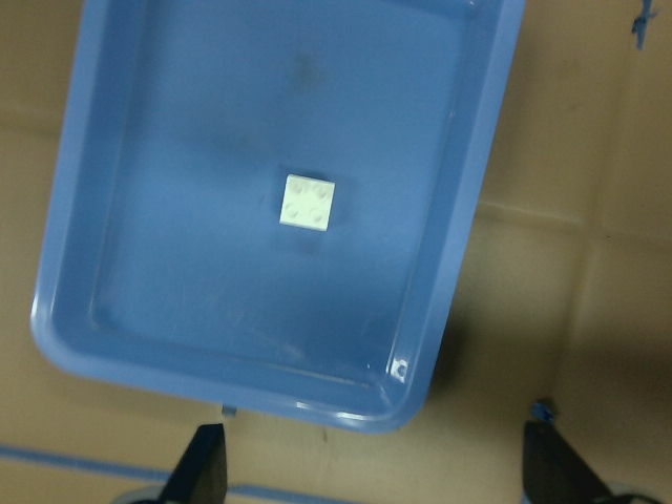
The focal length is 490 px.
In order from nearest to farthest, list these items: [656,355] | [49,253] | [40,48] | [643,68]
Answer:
1. [49,253]
2. [40,48]
3. [643,68]
4. [656,355]

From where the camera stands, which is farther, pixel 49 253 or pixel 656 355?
pixel 656 355

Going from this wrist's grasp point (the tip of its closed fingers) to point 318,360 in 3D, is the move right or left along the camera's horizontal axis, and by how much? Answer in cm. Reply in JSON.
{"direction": "left", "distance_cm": 2.8}

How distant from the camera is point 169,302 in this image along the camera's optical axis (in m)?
0.35

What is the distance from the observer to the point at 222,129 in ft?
1.13

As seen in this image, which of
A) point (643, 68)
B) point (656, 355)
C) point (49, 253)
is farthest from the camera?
point (656, 355)

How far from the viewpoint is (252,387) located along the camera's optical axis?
0.32 meters

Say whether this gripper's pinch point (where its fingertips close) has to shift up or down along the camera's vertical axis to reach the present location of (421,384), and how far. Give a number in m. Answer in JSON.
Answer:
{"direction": "down", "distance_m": 0.036}

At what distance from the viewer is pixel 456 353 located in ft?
1.22

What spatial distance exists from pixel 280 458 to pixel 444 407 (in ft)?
0.43

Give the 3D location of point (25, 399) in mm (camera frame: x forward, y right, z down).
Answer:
(359, -234, 110)

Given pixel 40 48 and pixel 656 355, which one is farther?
pixel 656 355

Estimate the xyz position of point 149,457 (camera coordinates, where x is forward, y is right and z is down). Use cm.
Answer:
(36.8, -14.5, 15.7)

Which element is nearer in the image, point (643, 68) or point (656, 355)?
point (643, 68)

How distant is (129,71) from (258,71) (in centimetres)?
8.6

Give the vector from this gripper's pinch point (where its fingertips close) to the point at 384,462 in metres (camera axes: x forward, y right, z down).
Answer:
(0.219, 0.023, 0.107)

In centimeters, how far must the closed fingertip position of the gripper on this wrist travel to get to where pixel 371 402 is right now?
18.6

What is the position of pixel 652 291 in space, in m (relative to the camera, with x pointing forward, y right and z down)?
(0.377, 0.243, 0.031)

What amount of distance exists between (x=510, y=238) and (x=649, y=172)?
0.12 metres

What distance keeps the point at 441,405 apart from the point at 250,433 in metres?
0.15

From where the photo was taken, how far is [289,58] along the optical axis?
34.3cm

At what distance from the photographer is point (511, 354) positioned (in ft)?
1.23

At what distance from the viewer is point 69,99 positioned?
0.985 ft

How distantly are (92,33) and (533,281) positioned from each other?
34.7cm

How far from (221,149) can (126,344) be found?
0.493ft

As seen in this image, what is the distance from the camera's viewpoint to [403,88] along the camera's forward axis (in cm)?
34.9

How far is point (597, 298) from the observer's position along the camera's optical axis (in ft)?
1.23
